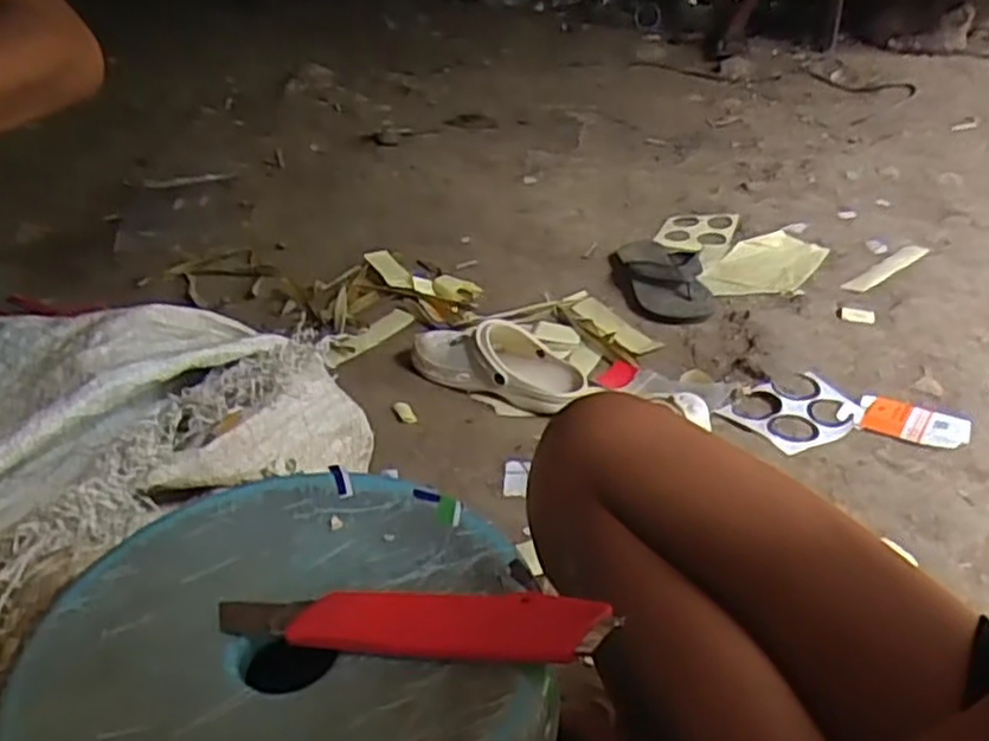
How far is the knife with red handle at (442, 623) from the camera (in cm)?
35.7
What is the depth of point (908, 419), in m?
0.930
